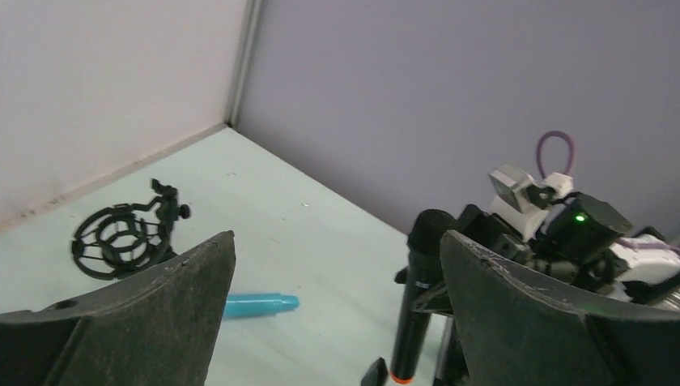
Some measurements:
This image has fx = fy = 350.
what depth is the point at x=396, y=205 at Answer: 92 centimeters
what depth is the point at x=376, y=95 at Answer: 81 centimeters
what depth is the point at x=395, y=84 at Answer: 78 centimeters
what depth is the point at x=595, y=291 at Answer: 40 centimeters
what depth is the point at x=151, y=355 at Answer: 8 centimeters
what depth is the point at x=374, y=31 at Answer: 75 centimeters
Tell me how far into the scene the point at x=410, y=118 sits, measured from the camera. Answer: 81 centimeters
